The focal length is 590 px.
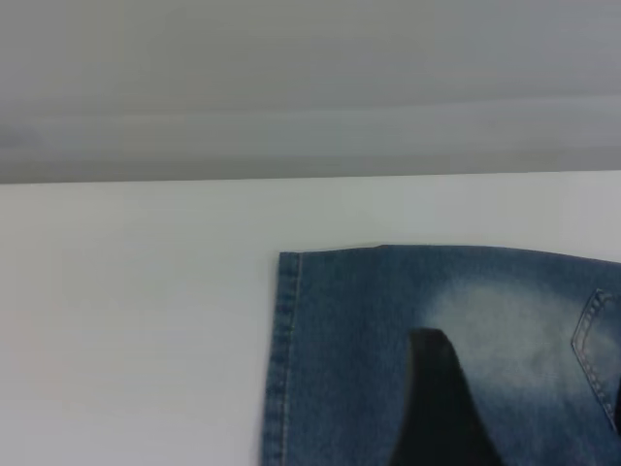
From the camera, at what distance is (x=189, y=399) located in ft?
1.41

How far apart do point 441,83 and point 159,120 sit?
254mm

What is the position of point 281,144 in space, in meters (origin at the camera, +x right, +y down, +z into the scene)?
(-0.034, -0.094, 0.582)

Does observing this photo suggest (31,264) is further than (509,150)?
No

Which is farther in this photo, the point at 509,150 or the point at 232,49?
the point at 509,150

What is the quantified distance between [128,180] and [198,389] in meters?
0.26

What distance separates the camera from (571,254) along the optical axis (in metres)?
0.54

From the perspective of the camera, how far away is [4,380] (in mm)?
422

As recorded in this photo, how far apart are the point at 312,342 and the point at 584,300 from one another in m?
0.23

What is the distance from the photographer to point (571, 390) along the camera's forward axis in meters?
0.46

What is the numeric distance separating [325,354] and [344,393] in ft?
0.11

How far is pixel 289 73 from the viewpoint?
0.50 m

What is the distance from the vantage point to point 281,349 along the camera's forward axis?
1.502ft

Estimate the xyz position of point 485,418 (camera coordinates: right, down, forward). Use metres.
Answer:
(0.125, 0.133, 0.444)

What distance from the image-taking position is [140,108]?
521 mm

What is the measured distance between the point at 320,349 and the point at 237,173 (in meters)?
0.23

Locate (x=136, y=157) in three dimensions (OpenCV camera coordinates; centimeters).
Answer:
(-17.5, -8.0, 57.9)

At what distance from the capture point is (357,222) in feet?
1.74

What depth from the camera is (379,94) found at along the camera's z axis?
536mm

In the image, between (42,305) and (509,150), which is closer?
(42,305)

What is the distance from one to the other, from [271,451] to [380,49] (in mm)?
323
